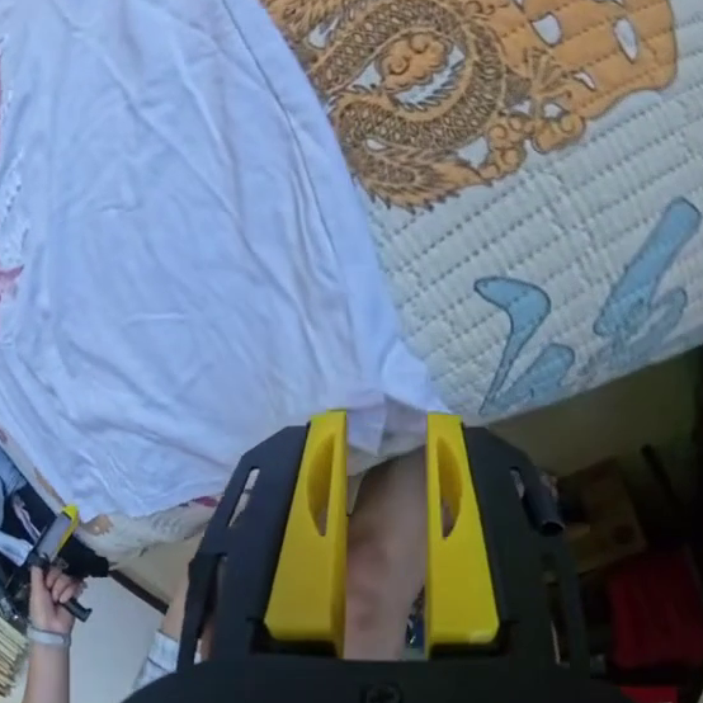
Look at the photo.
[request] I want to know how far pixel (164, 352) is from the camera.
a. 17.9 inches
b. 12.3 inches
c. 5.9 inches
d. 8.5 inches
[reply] d
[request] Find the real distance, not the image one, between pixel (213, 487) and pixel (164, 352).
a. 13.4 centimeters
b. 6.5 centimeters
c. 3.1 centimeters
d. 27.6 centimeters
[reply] a
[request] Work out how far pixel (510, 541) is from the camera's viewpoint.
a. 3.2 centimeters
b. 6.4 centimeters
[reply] b
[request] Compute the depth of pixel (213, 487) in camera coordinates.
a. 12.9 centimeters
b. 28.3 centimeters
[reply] b
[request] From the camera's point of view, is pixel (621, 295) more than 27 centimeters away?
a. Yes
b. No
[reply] b
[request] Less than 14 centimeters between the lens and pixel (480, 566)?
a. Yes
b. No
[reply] a
